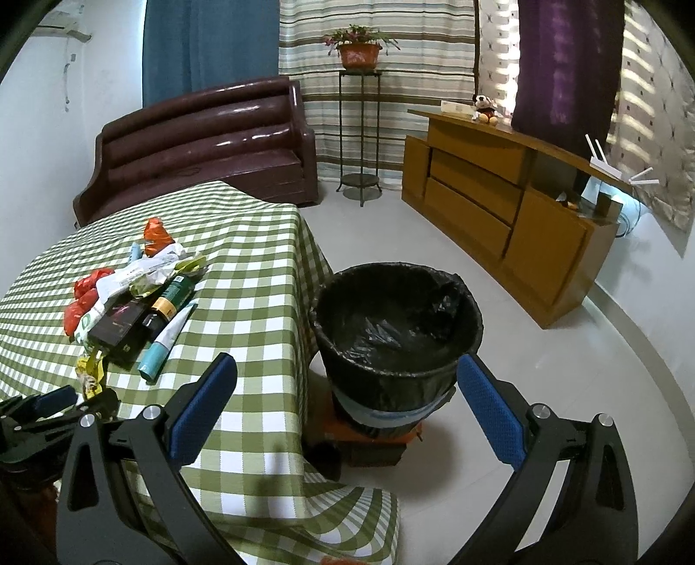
Does the black bag at 398,330 lie farther from the camera than the brown sofa at 203,139?
Answer:
No
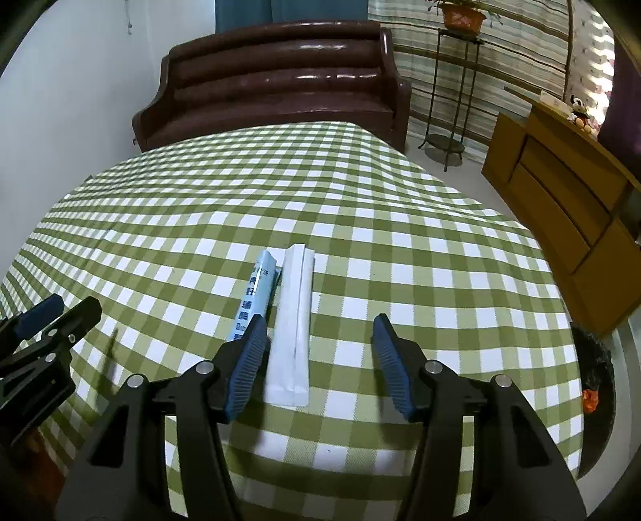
Does the dark brown sofa at 272,80 lie farther from the camera than the white paper wrapper at 290,320?
Answer:
Yes
